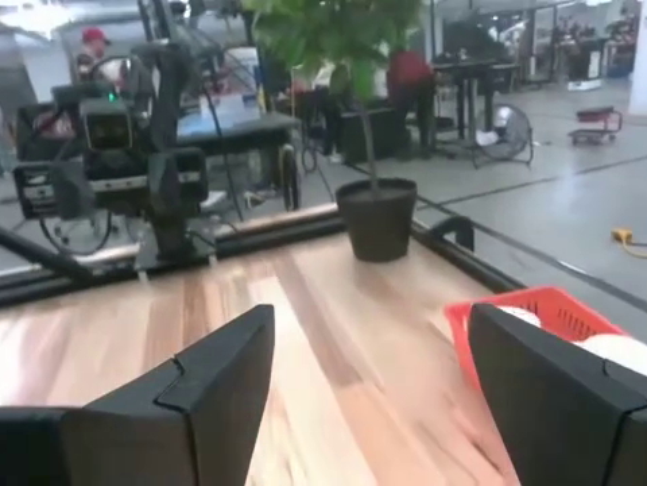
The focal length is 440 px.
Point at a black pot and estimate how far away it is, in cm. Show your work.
Position in the image: (376, 216)
Endpoints: (343, 220), (411, 220)
Apparent span = 411 - 343 = 68 px
True span ≈ 9.5 cm
Distance = focal length × true span / apparent span = 440 × 9.5 / 68 = 61.5 cm
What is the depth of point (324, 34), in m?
0.502
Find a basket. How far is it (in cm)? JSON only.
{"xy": [570, 321], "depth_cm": 39.0}
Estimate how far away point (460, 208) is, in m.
3.248
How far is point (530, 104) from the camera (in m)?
4.875
